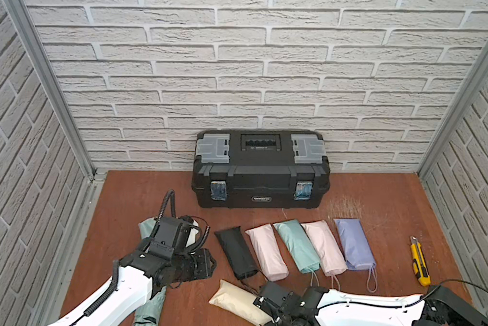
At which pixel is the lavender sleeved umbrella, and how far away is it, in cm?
(358, 254), 99.4 cm
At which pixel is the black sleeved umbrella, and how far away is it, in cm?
(234, 243), 101.8 cm
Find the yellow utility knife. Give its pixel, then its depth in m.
(420, 266), 0.983 m
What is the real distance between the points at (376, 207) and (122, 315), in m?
0.887
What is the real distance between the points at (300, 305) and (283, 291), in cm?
6.7
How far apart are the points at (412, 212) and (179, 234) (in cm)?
81.7
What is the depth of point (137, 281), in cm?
56.4
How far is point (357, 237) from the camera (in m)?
1.029
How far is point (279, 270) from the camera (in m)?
0.947
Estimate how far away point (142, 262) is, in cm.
61.4
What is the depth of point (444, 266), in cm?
100.7
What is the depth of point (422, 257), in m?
1.003
